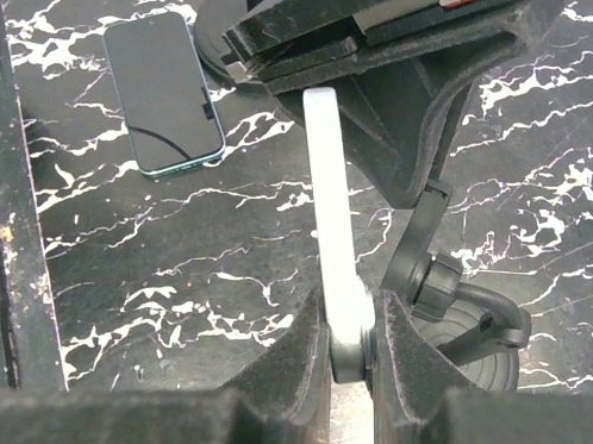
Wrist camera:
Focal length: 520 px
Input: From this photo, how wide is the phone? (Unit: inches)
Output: Probably around 2.8 inches.
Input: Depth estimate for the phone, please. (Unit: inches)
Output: 16.5 inches, roughly.
